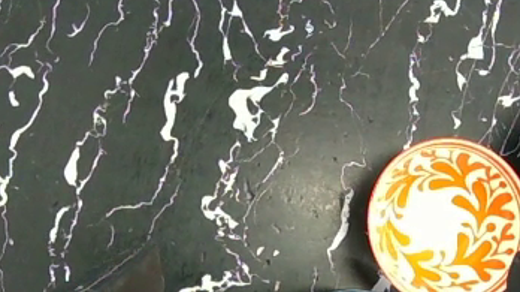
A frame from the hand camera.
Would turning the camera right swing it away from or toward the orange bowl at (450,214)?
toward
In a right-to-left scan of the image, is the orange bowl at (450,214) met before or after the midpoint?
before
